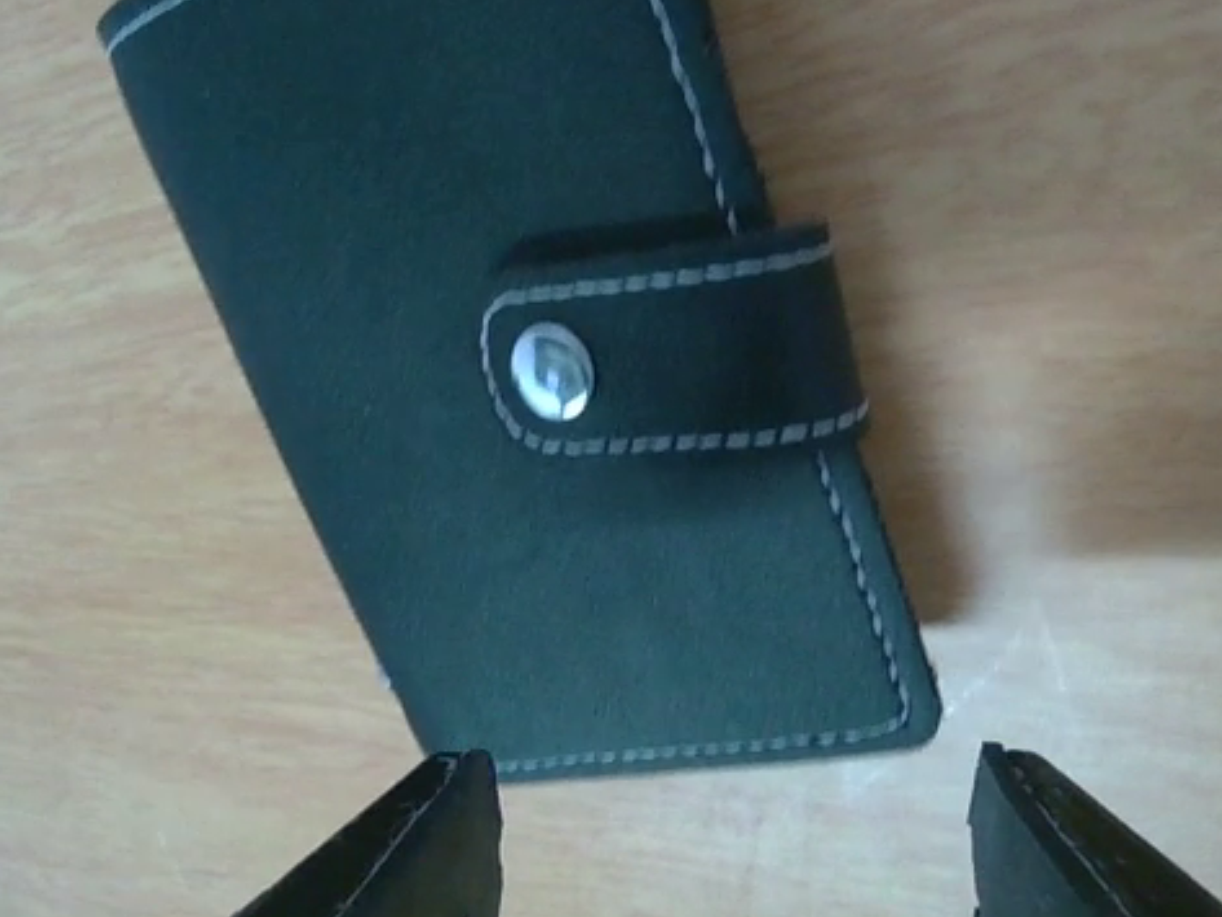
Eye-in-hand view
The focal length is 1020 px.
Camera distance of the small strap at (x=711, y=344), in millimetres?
97 mm
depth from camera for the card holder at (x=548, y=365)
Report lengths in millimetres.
104 mm
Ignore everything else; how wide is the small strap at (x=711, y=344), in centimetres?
2.0 cm
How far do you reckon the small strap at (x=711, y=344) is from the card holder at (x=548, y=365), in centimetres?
1.9 cm
